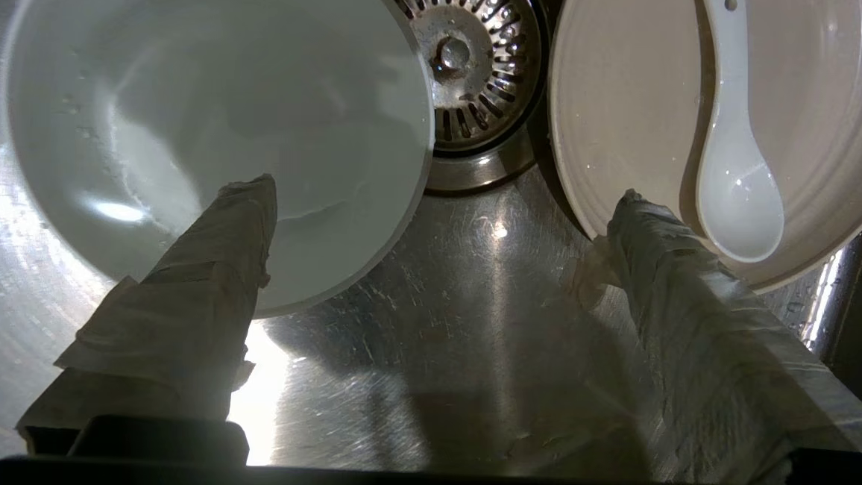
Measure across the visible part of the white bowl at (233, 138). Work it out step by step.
Real size ≈ 12.5 cm
Endpoints: (11, 138), (432, 138)
Apparent size = 432 - 11 = 421 px
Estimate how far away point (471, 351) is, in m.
0.23
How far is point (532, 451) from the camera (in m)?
0.25
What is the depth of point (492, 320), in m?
0.23
